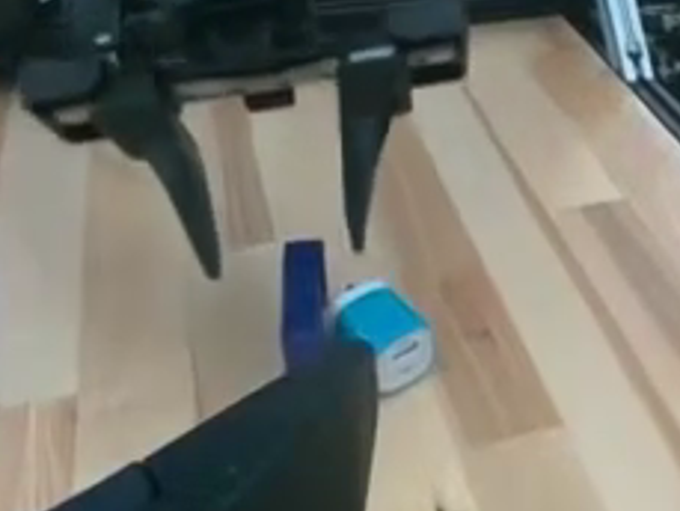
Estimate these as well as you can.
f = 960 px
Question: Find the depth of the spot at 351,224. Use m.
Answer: ~0.412 m

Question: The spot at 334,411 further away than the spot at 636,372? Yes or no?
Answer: no

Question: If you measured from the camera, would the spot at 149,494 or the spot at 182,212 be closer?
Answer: the spot at 149,494

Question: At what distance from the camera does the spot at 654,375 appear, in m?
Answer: ~0.383 m

